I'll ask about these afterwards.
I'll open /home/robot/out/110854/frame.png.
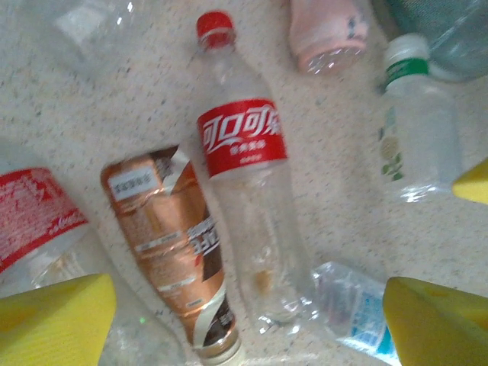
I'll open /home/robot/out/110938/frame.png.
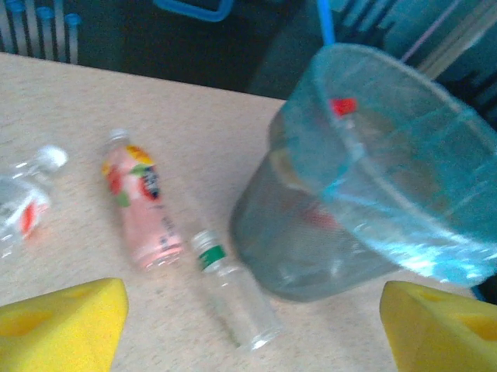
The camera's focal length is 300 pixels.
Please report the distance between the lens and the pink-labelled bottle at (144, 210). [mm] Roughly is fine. roughly 380 mm
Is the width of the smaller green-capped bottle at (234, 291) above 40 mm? yes
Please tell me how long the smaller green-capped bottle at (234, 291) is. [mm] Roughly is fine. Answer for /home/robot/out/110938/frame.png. roughly 163 mm
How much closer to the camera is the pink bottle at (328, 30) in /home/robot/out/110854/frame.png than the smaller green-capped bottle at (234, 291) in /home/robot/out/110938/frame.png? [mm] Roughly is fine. 126 mm
